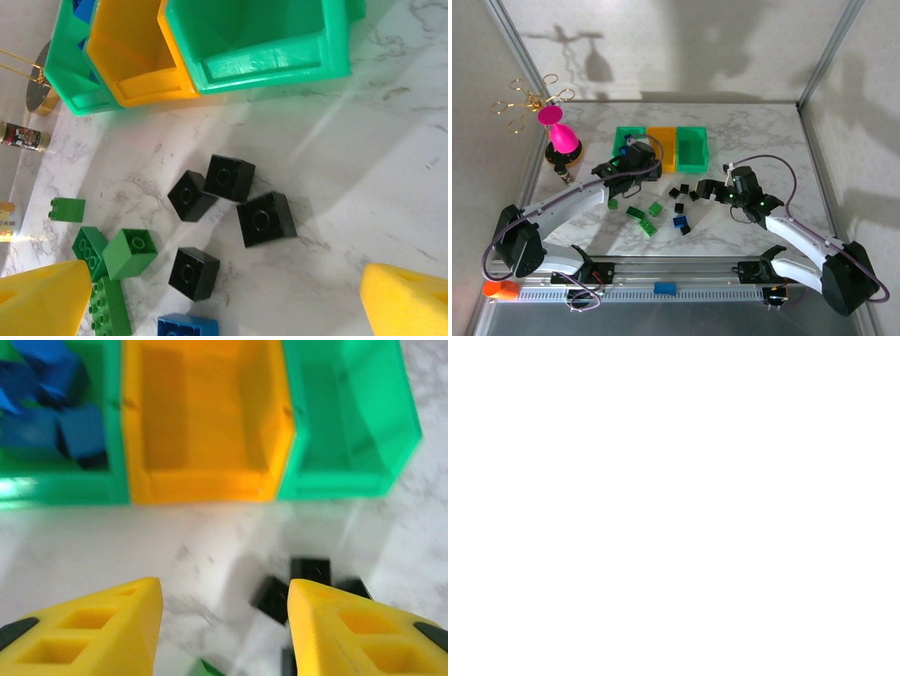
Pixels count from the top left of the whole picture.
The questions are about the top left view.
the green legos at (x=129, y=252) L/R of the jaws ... Left
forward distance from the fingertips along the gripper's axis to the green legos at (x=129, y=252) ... 4.9 inches
